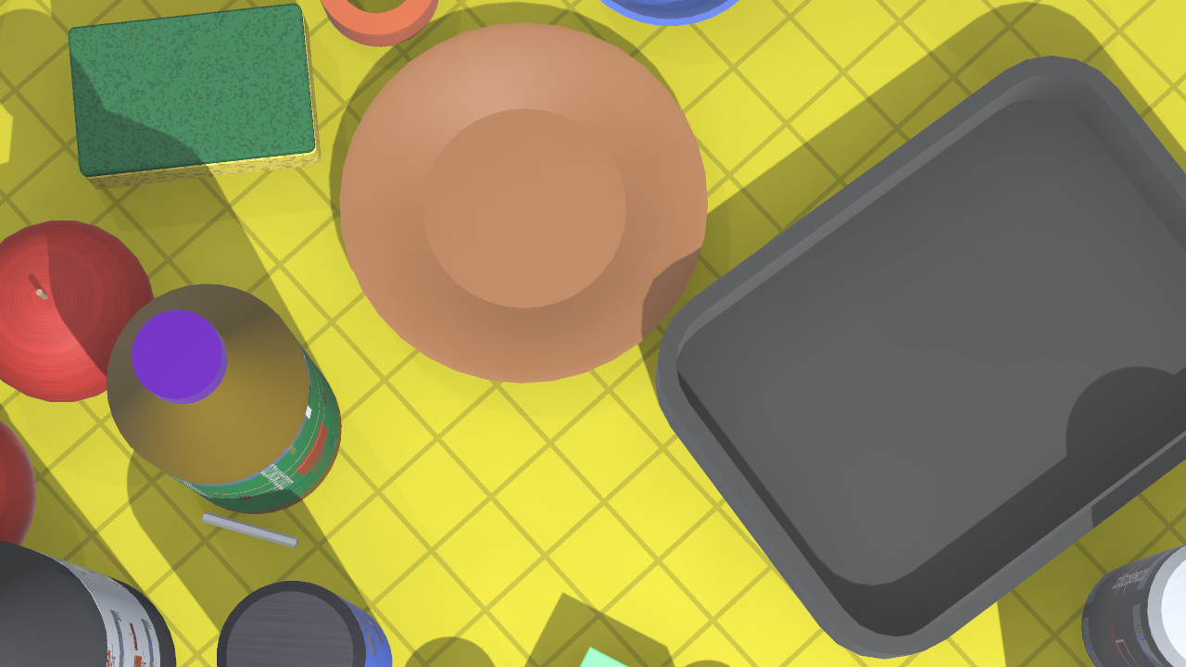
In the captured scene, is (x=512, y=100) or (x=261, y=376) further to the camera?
(x=512, y=100)

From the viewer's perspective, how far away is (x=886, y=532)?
105.0 centimetres

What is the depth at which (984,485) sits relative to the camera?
1.053 meters

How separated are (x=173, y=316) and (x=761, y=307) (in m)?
0.294

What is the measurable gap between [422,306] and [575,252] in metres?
0.067

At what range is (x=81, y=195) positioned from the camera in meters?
1.075

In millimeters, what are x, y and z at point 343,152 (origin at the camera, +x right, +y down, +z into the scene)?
(-104, -76, 1078)

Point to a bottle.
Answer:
(223, 399)

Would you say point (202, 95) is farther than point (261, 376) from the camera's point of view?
Yes

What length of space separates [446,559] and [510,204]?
14.9cm

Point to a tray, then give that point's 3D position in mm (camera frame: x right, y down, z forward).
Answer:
(948, 359), at (146, 11, 1062)

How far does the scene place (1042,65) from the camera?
1038 mm

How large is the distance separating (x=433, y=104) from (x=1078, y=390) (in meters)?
0.291

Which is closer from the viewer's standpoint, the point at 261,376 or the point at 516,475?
the point at 261,376

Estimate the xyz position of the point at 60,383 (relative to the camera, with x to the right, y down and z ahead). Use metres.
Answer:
(-0.208, 0.020, 1.012)

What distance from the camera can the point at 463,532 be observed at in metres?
1.053

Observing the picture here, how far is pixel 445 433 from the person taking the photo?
41.72 inches

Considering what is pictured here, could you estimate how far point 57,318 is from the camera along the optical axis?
100.0 centimetres

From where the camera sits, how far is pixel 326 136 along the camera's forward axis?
1.079 metres
